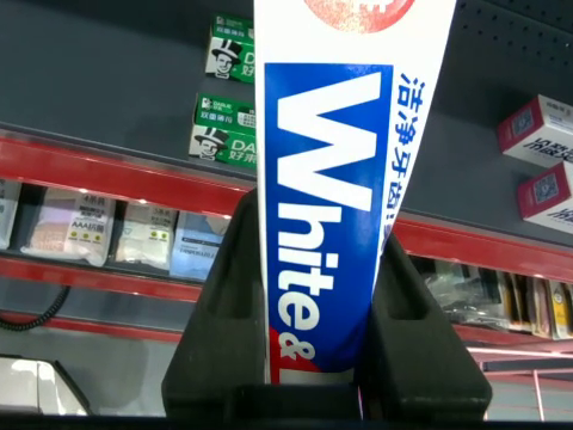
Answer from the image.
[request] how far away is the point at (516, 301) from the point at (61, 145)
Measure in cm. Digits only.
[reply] 93.7
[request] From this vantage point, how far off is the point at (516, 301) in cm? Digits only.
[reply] 88.7
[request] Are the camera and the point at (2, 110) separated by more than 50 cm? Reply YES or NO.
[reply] NO
